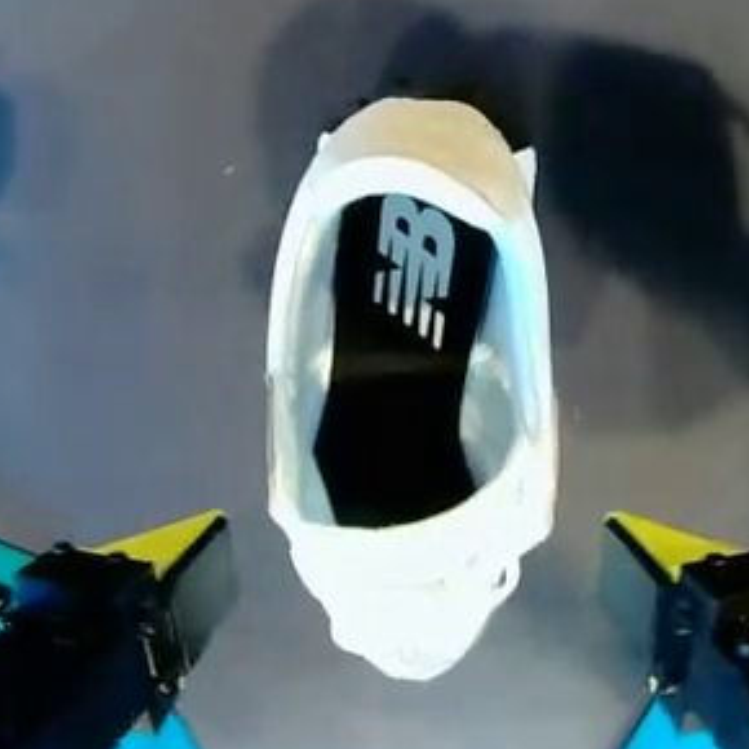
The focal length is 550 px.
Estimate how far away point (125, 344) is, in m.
0.268
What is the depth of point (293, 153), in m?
0.237
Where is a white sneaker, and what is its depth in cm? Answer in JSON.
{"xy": [409, 300], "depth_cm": 20.8}
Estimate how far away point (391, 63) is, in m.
0.224
